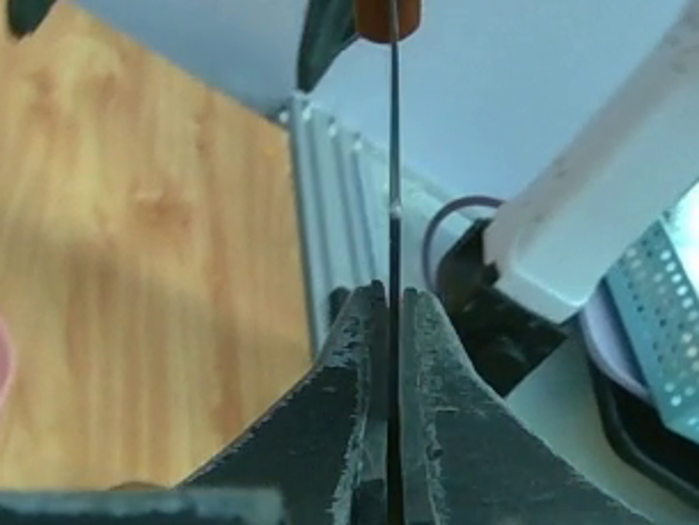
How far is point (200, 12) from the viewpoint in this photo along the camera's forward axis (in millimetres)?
758

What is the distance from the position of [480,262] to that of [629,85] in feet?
0.431

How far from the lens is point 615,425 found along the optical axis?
0.840 m

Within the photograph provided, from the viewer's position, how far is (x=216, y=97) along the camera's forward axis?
0.746 meters

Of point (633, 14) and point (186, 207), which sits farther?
point (633, 14)

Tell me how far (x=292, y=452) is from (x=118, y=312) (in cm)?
46.9

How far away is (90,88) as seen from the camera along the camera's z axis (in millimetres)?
639

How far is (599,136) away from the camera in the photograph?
506mm

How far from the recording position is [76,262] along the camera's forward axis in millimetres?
543

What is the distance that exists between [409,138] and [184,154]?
0.269m

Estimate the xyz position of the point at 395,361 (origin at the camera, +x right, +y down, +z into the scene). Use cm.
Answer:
(0.5, 1.1, 11.1)

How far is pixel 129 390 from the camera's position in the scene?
514mm

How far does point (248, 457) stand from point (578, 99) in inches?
32.27

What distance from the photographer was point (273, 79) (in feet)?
2.668

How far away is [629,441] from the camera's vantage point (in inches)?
32.60

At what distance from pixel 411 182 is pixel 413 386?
796 mm

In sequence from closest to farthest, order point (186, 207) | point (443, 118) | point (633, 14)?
1. point (186, 207)
2. point (633, 14)
3. point (443, 118)

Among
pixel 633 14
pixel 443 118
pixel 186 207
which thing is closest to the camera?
pixel 186 207

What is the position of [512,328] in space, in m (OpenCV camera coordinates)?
(0.092, 0.036, 0.557)

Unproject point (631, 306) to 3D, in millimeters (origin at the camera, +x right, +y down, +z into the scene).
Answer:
(264, 40, 919)

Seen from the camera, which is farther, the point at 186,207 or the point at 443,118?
the point at 443,118

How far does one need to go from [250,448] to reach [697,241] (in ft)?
2.988
